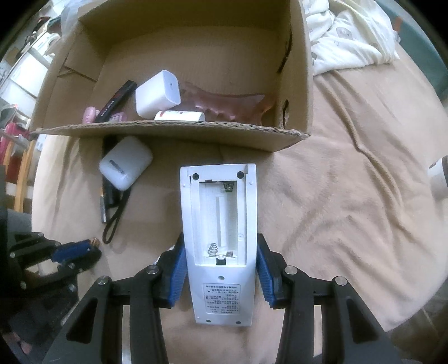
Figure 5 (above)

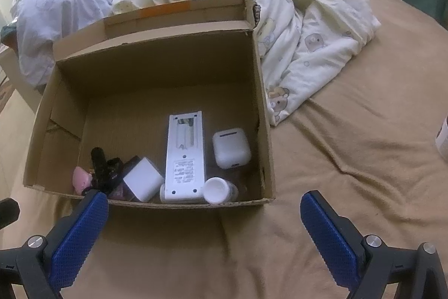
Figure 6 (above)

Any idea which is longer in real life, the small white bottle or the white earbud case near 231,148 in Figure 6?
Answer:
white earbud case
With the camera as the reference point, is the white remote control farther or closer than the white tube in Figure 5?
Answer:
closer
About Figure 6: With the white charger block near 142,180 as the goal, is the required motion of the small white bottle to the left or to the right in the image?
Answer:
left
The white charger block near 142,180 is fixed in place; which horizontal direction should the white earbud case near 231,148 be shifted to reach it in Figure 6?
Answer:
left
